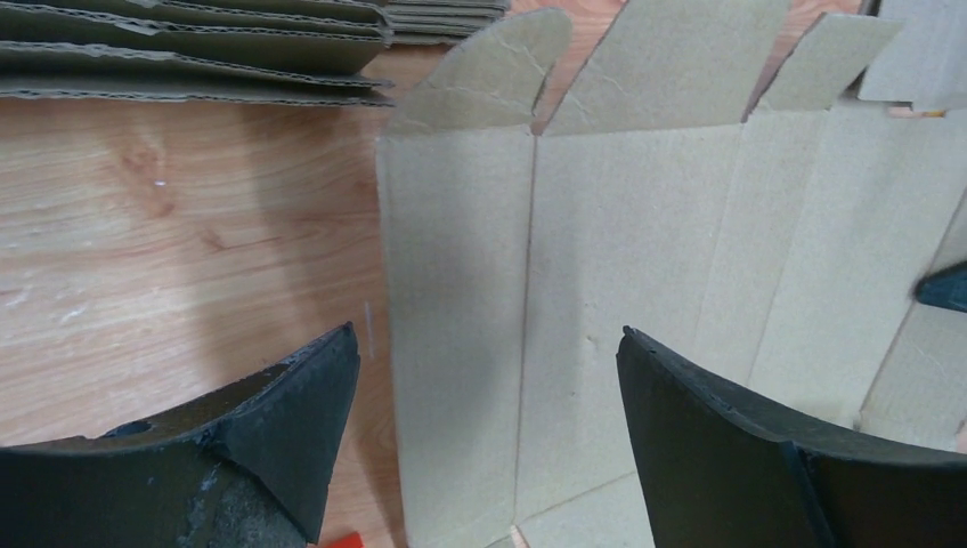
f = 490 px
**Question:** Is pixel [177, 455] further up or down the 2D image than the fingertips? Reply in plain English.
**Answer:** In the 2D image, pixel [177, 455] appears further down.

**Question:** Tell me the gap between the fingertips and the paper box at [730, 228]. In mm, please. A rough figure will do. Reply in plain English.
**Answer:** 120mm, roughly.

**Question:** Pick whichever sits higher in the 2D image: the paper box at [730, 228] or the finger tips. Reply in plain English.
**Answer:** The paper box at [730, 228] is higher in the 2D image.

